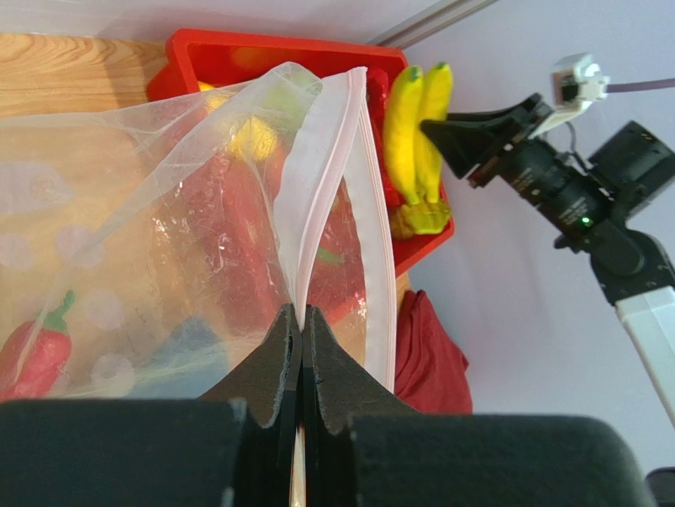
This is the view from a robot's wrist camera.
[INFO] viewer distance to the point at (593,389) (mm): 694
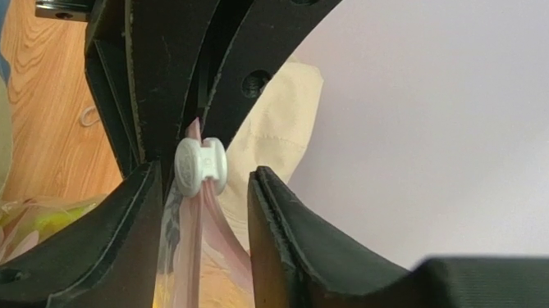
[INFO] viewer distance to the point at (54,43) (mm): 463
